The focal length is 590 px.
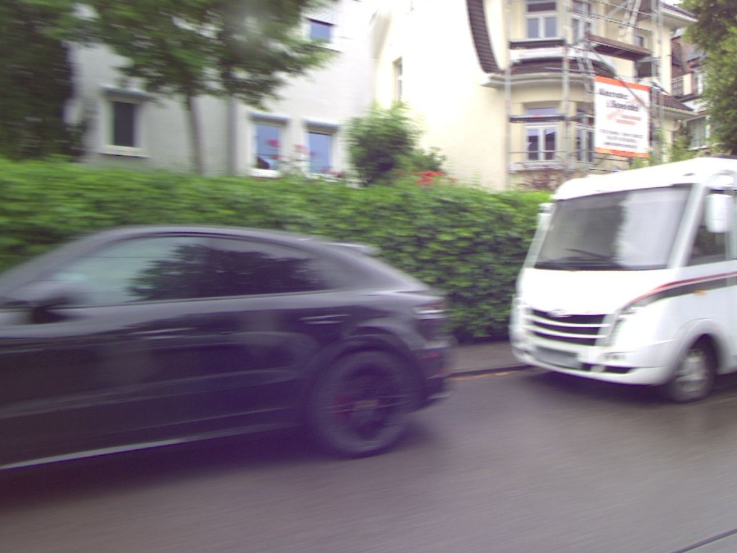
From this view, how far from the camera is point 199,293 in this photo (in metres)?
4.01

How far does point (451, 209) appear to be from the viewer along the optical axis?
9238 millimetres

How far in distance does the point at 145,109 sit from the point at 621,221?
8.37 metres

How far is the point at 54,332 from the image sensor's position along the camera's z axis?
364cm

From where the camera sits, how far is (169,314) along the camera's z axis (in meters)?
3.94

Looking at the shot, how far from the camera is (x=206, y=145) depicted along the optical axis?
37.8 ft

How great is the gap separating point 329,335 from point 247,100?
680 centimetres

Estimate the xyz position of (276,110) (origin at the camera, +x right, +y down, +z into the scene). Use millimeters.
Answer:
(-1891, -3329, 12506)

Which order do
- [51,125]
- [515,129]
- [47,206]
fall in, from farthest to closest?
1. [515,129]
2. [51,125]
3. [47,206]

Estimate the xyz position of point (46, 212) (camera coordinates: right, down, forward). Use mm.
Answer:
(-3431, -673, 6798)

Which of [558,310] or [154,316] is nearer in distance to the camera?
[154,316]

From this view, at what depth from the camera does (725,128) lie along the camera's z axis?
70.0 feet

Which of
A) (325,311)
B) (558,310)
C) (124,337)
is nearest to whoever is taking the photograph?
(124,337)

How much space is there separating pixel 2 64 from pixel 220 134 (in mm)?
4368

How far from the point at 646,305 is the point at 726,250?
1.30 metres

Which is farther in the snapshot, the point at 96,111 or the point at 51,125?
the point at 96,111

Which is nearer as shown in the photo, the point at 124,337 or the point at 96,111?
the point at 124,337

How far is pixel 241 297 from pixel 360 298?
834mm

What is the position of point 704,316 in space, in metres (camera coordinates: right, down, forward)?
(3.46, 0.40, 5.81)

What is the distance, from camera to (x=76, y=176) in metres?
7.05

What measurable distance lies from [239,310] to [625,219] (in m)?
6.35

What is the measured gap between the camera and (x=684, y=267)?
5668mm

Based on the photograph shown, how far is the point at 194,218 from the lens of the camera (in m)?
7.39
